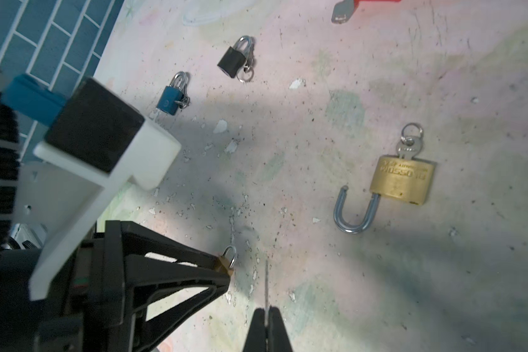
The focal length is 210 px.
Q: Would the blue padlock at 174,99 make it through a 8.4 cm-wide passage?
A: Yes
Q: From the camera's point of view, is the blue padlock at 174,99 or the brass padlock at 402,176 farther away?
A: The blue padlock is further away.
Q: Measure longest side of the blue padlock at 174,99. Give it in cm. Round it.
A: About 7 cm.
